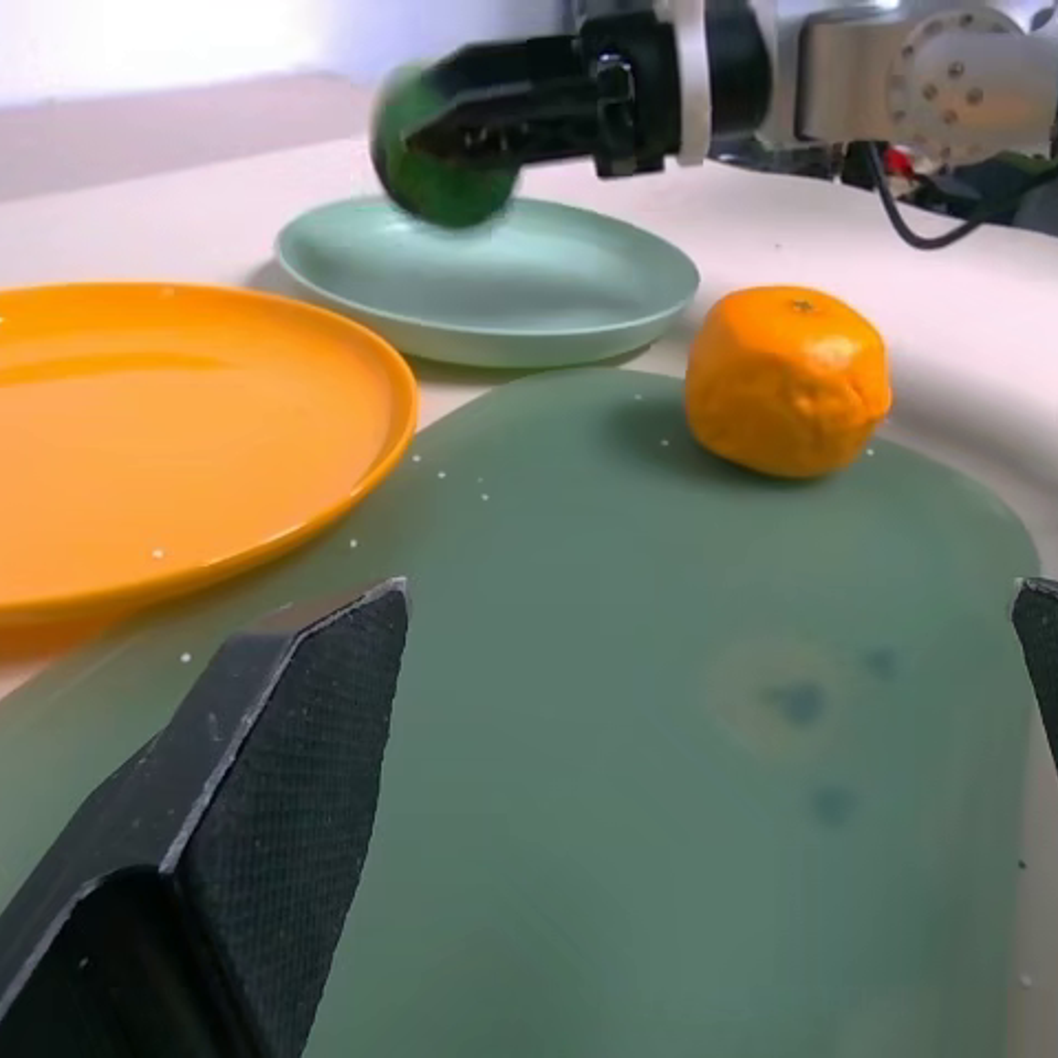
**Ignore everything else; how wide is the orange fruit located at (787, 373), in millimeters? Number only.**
70

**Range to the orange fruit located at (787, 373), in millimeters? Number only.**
284

